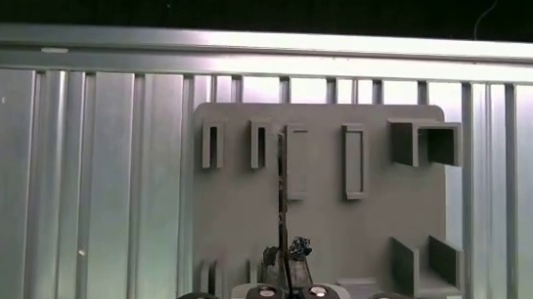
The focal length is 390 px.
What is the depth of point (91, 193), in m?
0.308
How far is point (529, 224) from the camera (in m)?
0.330
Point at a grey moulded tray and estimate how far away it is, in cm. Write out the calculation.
Position in the image: (365, 169)
Opposite edges: (193, 201), (444, 203)
Span in pixels = √((444 - 193)² + (203 - 201)²) = 251 px
Physical span ≈ 20.6 cm
Distance = focal length × physical span / span in pixels = 390 × 20.6 / 251 = 32.0 cm
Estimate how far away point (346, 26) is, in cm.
113.0
